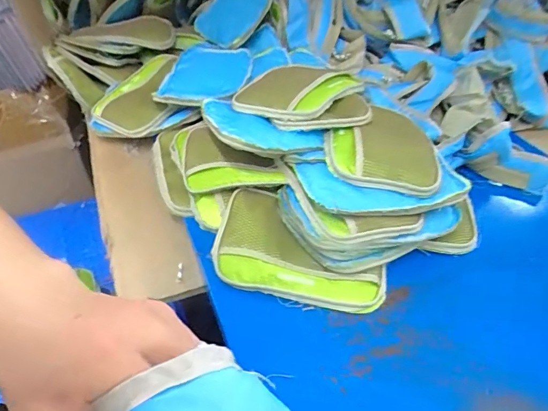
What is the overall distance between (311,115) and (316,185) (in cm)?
8.8

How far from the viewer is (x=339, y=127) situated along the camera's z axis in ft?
1.698

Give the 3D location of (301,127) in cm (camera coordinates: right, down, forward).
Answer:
(3.3, -9.3, 49.9)

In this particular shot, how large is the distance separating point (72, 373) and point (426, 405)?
0.307m

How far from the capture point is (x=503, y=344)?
1.397ft

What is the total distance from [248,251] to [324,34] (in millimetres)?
526

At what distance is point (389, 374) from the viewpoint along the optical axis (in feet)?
1.270

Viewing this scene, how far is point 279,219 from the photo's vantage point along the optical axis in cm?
49.5

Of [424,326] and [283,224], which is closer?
[424,326]

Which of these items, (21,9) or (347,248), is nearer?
(347,248)

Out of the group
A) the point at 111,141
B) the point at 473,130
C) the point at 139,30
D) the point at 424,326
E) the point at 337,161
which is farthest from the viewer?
the point at 139,30

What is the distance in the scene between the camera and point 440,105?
666mm

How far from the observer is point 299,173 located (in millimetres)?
485

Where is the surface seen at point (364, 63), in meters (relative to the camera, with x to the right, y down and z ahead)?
(0.166, -0.263, 0.766)

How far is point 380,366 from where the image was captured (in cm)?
39.2

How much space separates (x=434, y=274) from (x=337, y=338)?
14.9 cm

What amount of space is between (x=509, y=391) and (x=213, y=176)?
37.6 cm

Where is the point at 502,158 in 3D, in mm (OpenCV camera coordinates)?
(329, -68, 599)

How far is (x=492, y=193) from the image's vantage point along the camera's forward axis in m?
0.614

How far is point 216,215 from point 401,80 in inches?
16.52

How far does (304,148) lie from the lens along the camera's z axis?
495mm

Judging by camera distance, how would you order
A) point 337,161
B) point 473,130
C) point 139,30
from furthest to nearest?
point 139,30
point 473,130
point 337,161

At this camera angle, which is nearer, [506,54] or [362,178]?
[362,178]
